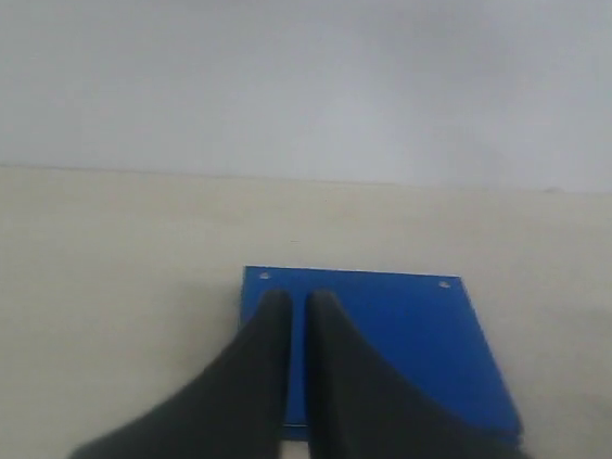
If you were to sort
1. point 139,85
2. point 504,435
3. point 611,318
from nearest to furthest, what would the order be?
1. point 504,435
2. point 611,318
3. point 139,85

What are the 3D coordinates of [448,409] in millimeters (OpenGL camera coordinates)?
(91, -115, -350)

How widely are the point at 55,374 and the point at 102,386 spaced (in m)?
0.037

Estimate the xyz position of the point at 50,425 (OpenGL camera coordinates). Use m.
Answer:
(-0.164, -0.126, -0.353)

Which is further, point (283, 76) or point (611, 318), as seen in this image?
point (283, 76)

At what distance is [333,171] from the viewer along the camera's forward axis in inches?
24.98

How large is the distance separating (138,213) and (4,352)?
20.5 cm

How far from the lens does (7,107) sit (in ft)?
1.871

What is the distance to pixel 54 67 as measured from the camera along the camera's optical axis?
547 millimetres

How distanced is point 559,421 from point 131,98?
0.490 metres

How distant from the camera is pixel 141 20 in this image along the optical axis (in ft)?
1.716

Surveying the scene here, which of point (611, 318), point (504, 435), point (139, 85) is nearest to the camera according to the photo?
point (504, 435)

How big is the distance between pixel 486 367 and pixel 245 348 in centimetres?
33.4

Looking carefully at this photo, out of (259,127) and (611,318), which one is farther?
(259,127)

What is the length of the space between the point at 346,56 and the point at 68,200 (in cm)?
33.7

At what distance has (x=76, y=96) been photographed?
22.27 inches

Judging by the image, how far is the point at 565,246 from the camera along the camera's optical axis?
0.556 metres

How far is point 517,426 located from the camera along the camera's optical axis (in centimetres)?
34.4

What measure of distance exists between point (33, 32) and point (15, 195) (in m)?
0.176

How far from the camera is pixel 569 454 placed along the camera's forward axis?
13.81 inches

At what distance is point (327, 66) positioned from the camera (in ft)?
1.834

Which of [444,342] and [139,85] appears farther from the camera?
[139,85]

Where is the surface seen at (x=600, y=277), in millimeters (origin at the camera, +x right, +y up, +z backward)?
(278, -45, -512)
